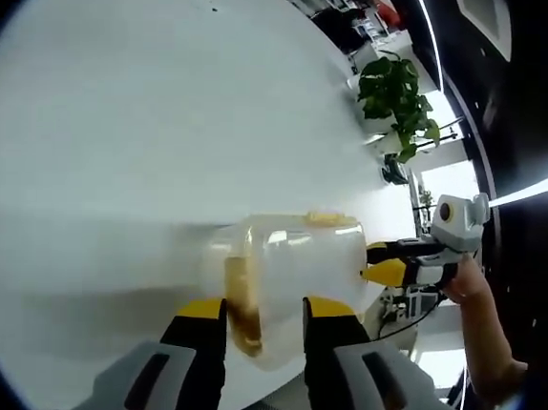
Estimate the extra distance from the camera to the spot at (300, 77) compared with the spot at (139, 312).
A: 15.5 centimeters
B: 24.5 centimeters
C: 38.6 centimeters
B
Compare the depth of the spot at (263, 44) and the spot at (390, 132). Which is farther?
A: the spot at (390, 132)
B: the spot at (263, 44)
A
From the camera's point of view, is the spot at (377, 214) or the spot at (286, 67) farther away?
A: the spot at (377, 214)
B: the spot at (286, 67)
A
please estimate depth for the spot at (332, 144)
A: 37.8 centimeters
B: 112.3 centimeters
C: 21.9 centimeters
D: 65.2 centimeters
A
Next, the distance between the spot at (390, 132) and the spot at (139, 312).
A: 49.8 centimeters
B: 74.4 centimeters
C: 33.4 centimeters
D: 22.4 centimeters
B
